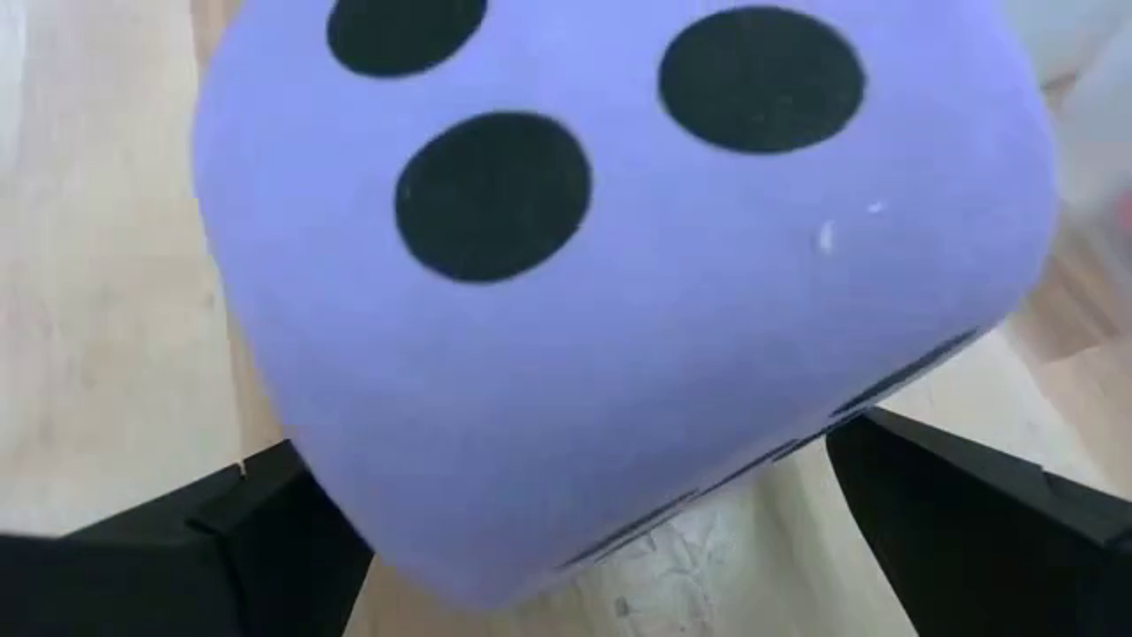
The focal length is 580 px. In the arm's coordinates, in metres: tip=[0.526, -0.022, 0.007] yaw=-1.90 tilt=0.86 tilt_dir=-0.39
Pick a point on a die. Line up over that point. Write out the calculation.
Die: at (611, 229)
Where the gripper would land: (622, 418)
Offset right in the picture ≈ -0.010 m
Offset up in the picture ≈ -0.005 m (measured in the arm's xy plane; from this camera angle, the point appears above the landing spot)
Picture right, in the arm's axes = (cos(yaw), sin(yaw)) = (cos(-1.90), sin(-1.90)) = (-0.323, -0.946)
Picture up, in the arm's axes = (-sin(yaw), cos(yaw)) = (0.946, -0.323)
Move = offset right × picture right + offset up × picture up = -0.010 × (-0.323, -0.946) + (-0.005) × (0.946, -0.323) = (-0.001, 0.011) m
Goal = tip + move = (0.526, -0.022) + (-0.001, 0.011) = (0.525, -0.011) m
Length of the move = √((-0.001)² + 0.011²) = 0.011 m
Lined up to begin with (within 0.02 m)? 0.011 < 0.02, so yes
